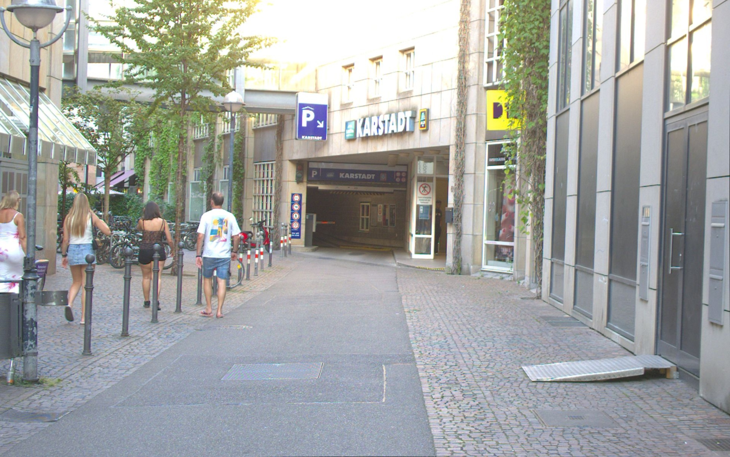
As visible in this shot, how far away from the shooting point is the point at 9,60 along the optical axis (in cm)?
2382

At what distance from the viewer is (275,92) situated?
4334 centimetres

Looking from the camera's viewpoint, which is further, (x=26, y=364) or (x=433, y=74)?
(x=433, y=74)

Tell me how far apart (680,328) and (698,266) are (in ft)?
3.31

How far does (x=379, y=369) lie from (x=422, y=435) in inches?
146

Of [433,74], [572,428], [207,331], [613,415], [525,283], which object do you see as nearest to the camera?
[572,428]

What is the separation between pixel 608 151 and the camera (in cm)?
1677

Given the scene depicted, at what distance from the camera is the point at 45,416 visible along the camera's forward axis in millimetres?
10115

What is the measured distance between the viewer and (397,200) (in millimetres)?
51179

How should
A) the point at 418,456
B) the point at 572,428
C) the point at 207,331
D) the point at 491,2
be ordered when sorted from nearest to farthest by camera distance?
the point at 418,456 < the point at 572,428 < the point at 207,331 < the point at 491,2

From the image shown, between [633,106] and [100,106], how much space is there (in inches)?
1014

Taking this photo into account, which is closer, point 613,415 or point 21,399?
point 613,415

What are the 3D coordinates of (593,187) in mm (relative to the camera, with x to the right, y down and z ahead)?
(3263, -510, 18430)

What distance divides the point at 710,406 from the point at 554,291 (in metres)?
12.6

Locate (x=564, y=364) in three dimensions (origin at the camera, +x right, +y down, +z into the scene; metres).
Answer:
(2.03, 1.40, 13.07)

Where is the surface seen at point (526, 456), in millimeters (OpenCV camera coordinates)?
(1040, 1464, 8262)

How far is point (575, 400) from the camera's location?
35.0ft

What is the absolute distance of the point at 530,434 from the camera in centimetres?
901

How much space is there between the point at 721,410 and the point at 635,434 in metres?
1.31

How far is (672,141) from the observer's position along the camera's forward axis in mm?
12624

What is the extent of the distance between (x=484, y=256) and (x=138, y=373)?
19952 millimetres

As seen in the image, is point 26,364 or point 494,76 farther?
point 494,76

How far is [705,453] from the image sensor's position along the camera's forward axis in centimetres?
830
